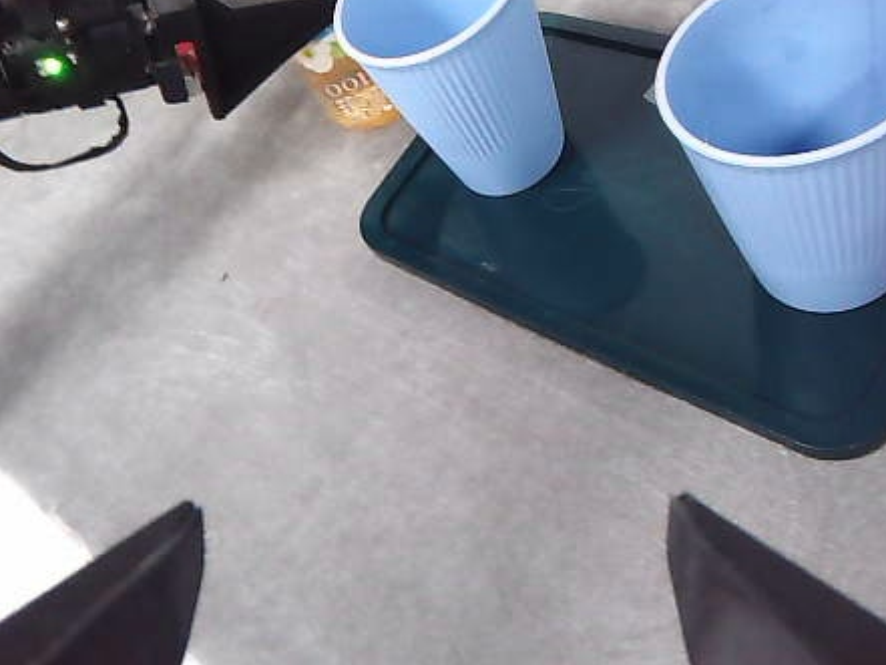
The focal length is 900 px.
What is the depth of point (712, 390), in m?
0.346
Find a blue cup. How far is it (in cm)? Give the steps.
Position in the image: (436, 13)
Edges: (373, 76), (542, 39)
Apparent span = √((542 − 373)² + (76 − 39)²) = 173 px
Real span ≈ 7.3 cm
Distance = focal length × real span ÷ apparent span = 900 × 7.3 ÷ 173 = 38.0 cm
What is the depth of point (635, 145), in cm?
42.4
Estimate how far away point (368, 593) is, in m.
0.371
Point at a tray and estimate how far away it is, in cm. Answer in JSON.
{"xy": [609, 258], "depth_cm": 39.8}
